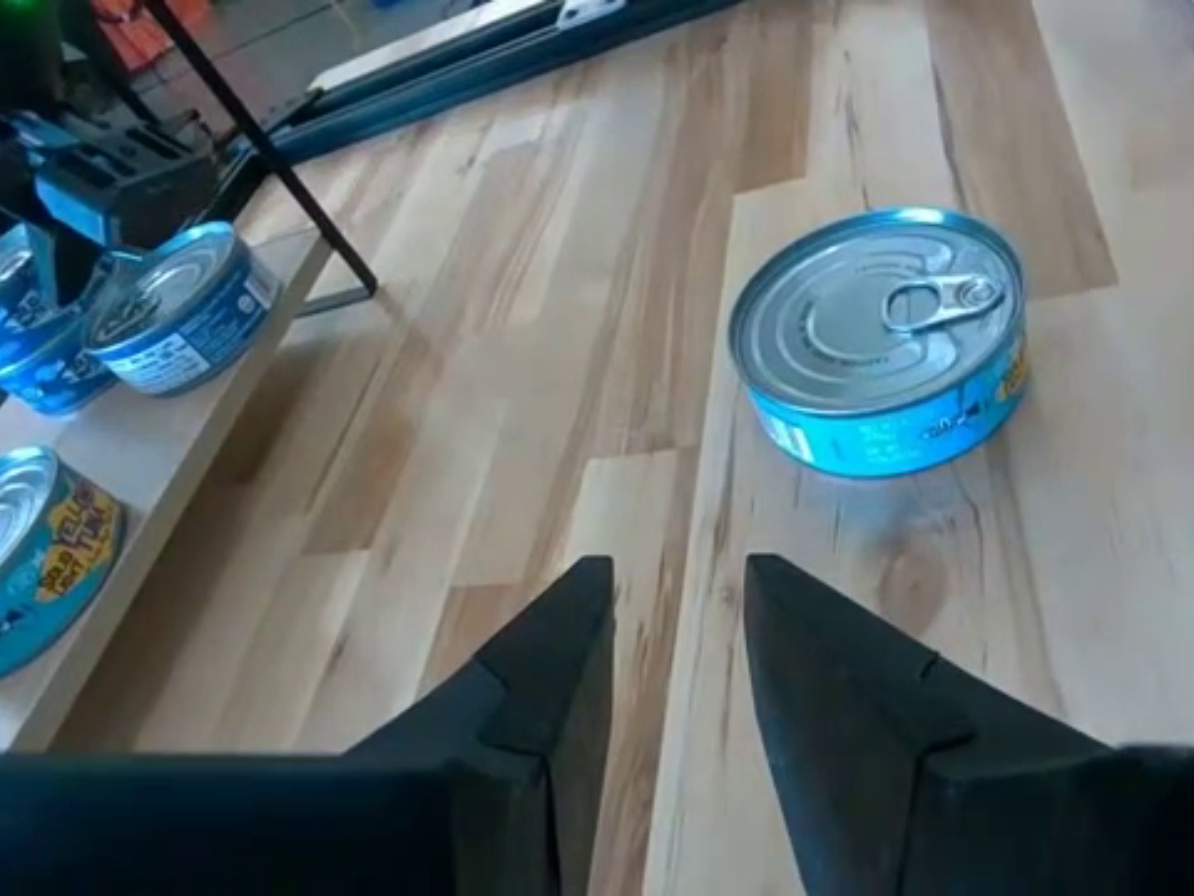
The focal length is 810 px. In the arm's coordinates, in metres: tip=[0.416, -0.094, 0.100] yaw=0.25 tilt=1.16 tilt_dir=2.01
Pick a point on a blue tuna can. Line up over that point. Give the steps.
Blue tuna can: at (881, 337)
Spot straight below the gripper: (852, 848)
Offset right in the image ≈ 0.040 m
Offset up in the image ≈ 0.121 m
Image right, in the arm's axes = (cos(yaw), sin(yaw)) = (cos(0.25), sin(0.25)) = (0.969, 0.247)
Image up, in the arm's axes = (-sin(yaw), cos(yaw)) = (-0.247, 0.969)
Move = offset right × image right + offset up × image up = 0.040 × (0.969, 0.247) + 0.121 × (-0.247, 0.969) = (0.009, 0.127) m
Goal = tip + move = (0.416, -0.094) + (0.009, 0.127) = (0.425, 0.033) m
Length of the move = √(0.009² + 0.127²) = 0.127 m
Already lined up (within 0.02 m)? 0.127 ≥ 0.02, so no
